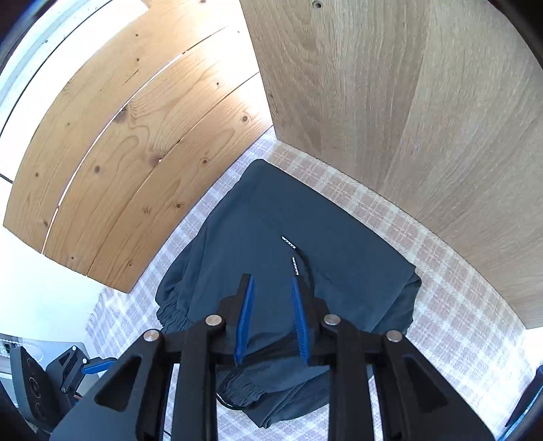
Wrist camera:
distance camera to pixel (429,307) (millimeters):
207
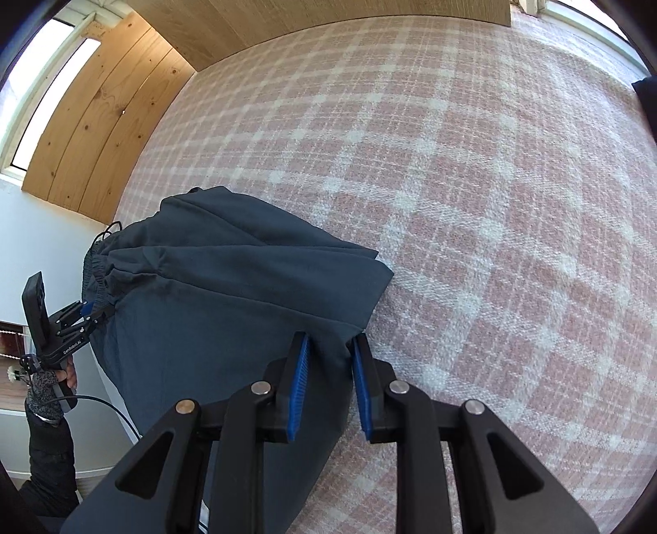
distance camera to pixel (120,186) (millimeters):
436
